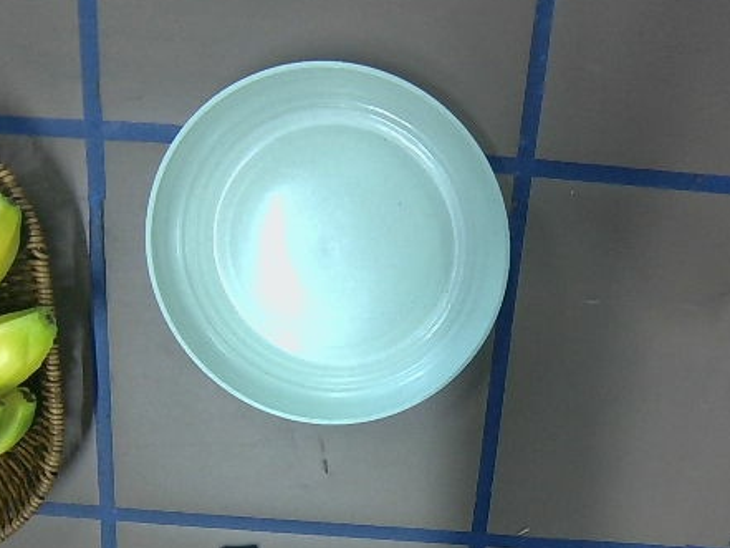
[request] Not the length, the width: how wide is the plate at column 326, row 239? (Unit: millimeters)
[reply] 196 millimeters
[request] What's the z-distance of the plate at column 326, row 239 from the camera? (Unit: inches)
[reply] 17.4 inches.
